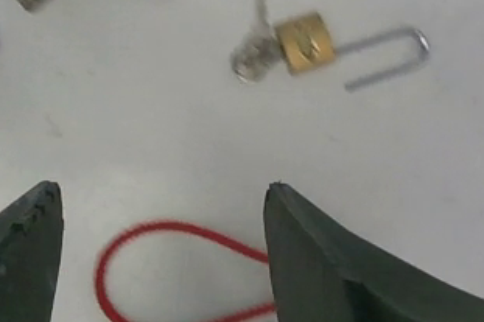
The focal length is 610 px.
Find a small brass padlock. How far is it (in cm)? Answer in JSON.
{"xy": [304, 38], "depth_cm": 33.5}
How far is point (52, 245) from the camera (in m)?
0.134
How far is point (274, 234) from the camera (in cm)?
13.5
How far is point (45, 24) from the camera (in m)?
0.361
